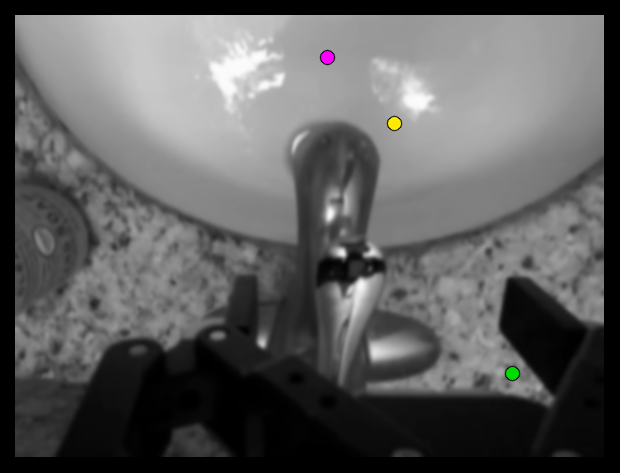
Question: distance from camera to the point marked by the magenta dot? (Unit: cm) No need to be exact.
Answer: around 26 centimeters

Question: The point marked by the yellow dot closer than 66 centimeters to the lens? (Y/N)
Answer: Y

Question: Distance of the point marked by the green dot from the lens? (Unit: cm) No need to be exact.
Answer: around 30 centimeters

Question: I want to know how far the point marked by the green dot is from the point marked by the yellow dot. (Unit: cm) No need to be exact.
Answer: around 18 centimeters

